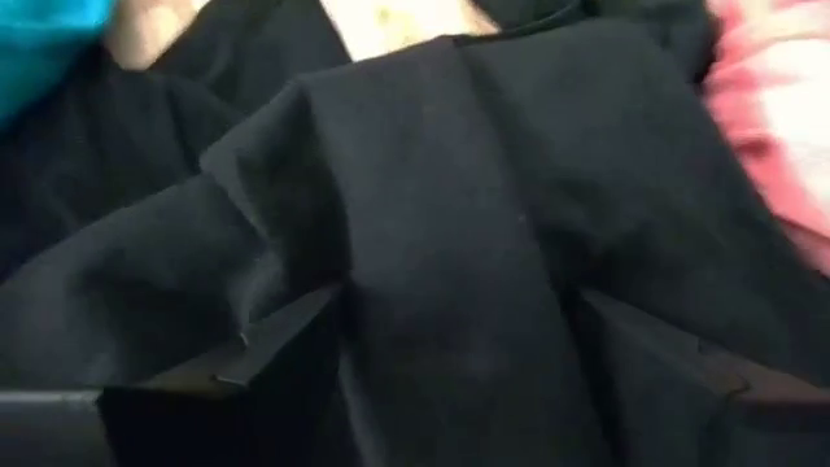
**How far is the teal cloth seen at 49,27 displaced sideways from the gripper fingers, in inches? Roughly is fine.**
5 in to the left

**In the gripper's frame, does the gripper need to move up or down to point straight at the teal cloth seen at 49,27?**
up

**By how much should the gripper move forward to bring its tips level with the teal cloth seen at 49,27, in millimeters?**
63 mm

